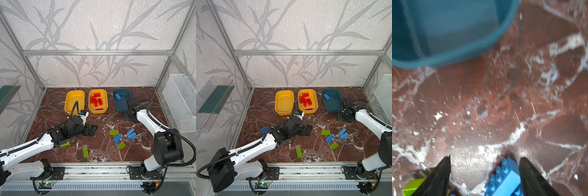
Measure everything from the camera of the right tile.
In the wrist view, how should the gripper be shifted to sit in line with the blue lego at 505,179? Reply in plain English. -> Go 3.2 centimetres right and 7.6 centimetres down.
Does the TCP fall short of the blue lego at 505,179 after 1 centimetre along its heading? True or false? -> True
